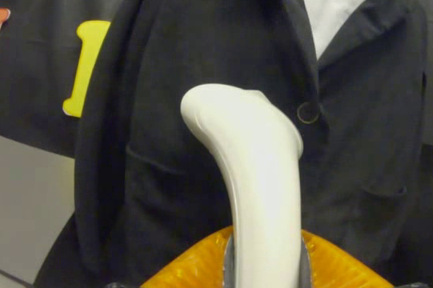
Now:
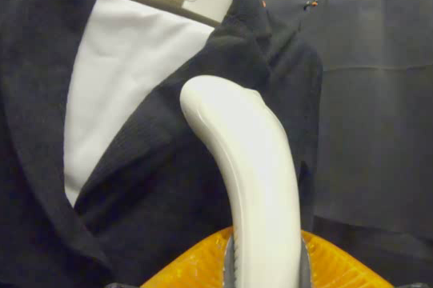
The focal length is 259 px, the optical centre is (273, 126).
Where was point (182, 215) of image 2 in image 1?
[373, 89]
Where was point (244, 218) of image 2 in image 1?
moved
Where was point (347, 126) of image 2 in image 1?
[431, 69]
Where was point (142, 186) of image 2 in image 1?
[353, 66]
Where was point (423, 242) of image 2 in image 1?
out of view
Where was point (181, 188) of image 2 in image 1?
[372, 71]
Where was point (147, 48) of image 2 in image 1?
out of view
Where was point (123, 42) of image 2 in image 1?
out of view
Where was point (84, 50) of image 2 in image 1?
out of view
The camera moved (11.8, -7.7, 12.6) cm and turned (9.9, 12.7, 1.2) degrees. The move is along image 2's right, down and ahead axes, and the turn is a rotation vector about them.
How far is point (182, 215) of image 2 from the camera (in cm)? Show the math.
In image 1: (373, 89)
Lens distortion: too large to triangulate
Depth ≈ 17.5 cm
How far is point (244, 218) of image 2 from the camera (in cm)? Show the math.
In image 1: it moved, so can't triangulate
Depth ≈ 11.1 cm
